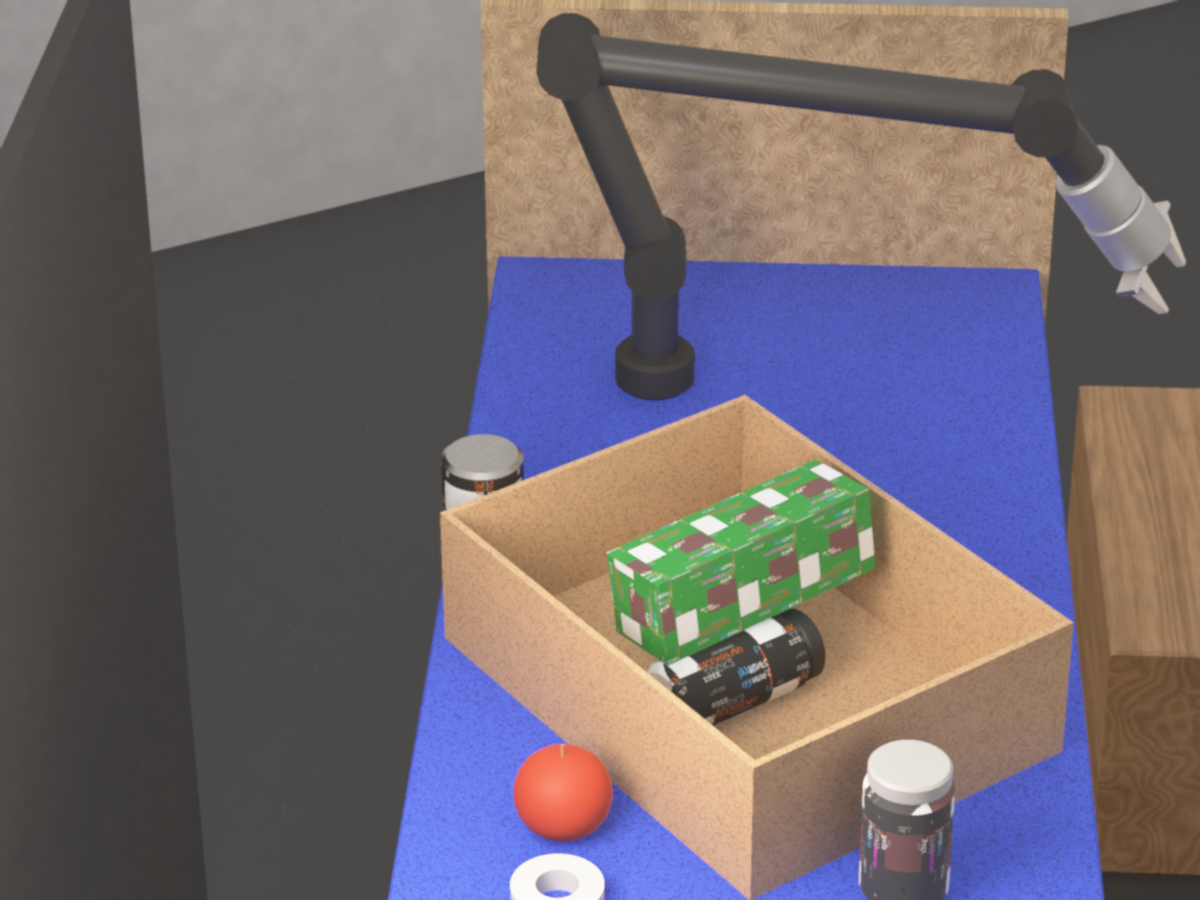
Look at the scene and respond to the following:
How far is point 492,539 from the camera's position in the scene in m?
2.692

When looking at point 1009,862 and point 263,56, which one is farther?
point 263,56

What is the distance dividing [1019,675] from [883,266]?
0.791 metres

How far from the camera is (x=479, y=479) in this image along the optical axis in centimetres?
269.7

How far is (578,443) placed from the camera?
2.963m

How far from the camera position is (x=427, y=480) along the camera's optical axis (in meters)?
4.651

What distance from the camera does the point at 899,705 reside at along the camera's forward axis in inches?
96.25

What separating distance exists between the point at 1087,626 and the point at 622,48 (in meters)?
1.430

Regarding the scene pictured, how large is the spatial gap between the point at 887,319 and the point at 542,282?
12.91 inches

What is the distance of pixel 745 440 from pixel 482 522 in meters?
0.259

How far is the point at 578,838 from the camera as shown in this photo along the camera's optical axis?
2483 mm

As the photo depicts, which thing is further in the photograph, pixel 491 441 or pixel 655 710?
pixel 491 441

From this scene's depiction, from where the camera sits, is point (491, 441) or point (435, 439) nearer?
point (491, 441)

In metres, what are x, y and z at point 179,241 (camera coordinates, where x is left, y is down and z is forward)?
(0.645, -0.320, 5.213)

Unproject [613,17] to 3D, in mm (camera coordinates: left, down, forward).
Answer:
(-12, -395, 3106)

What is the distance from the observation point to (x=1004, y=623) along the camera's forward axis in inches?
101.86

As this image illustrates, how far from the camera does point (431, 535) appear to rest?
14.884 feet
